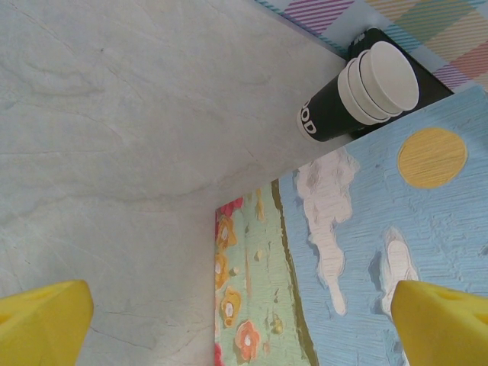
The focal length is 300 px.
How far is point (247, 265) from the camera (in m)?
0.277
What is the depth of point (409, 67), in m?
0.370
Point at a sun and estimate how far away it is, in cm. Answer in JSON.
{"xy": [432, 156], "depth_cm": 14.7}
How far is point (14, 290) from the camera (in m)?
0.240
